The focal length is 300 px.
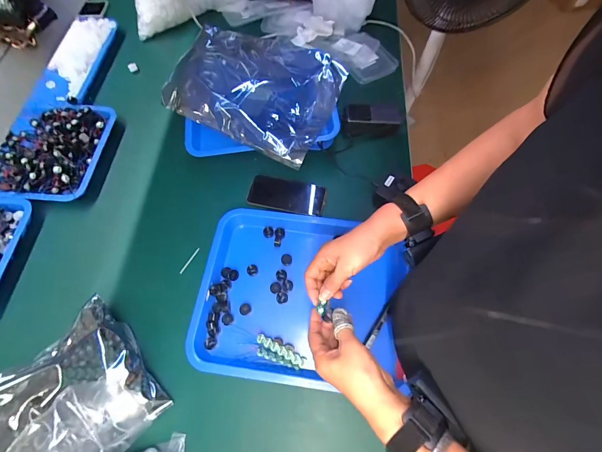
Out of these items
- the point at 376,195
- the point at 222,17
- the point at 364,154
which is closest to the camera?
the point at 376,195

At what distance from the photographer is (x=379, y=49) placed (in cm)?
77.8

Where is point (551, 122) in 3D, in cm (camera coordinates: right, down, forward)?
(20.1, -8.3, 23.7)

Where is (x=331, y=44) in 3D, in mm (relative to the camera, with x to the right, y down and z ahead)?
(80, -482, 788)

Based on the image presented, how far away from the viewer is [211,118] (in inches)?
24.48

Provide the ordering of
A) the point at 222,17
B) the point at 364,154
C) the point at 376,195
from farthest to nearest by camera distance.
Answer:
the point at 222,17 → the point at 364,154 → the point at 376,195

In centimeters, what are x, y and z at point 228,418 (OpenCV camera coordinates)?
(-12.1, 32.0, 49.2)

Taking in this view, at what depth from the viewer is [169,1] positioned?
2.372 feet

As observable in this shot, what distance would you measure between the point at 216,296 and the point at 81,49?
0.703 meters

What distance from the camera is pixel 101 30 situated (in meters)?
0.743

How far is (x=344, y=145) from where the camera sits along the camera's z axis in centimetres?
66.4

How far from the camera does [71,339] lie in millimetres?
511

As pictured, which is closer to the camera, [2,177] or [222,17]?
[2,177]

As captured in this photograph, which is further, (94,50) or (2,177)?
(94,50)

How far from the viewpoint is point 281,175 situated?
65.7 centimetres

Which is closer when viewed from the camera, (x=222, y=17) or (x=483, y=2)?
(x=483, y=2)

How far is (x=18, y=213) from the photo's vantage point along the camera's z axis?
61.3cm

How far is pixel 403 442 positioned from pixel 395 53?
97.9 cm

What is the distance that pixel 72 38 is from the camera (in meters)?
0.745

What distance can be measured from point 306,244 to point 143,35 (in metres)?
0.712

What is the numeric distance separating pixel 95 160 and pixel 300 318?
0.572 meters

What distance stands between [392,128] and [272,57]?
306 millimetres

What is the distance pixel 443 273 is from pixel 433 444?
15.8cm
